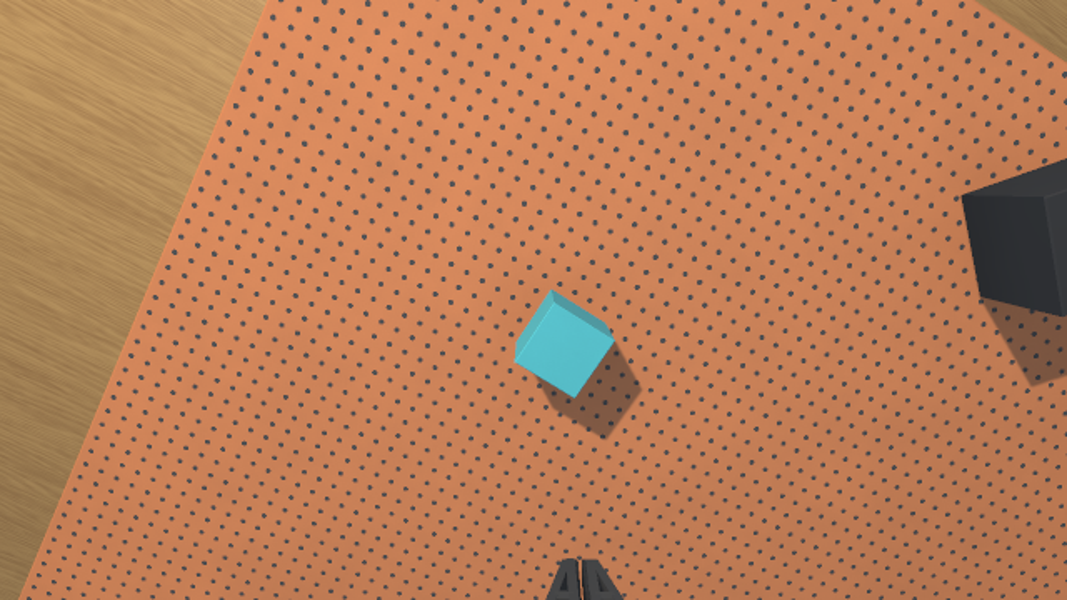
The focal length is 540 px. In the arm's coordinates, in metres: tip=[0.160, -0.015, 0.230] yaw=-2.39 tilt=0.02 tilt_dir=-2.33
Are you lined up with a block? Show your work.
Block: at (562, 344)
Spot straight below the gripper: (554, 372)
Error right in the picture ~ 0.004 m
Error up in the picture ~ 0.016 m
Picture right, in the arm's axes = (cos(yaw), sin(yaw)) = (cos(-2.39), sin(-2.39)) = (-0.731, -0.683)
Picture up, in the arm's axes = (-sin(yaw), cos(yaw)) = (0.683, -0.731)
Move = error right * picture right + error up * picture up = 0.004 * (-0.731, -0.683) + 0.016 * (0.683, -0.731) = (0.008, -0.014) m
Goal = tip + move = (0.160, -0.015) + (0.008, -0.014) = (0.168, -0.029) m
Length of the move = sqrt(0.008**2 + (-0.014)**2) = 0.016 m
Lined up (within 0.02 m)? 0.016 < 0.02, so yes
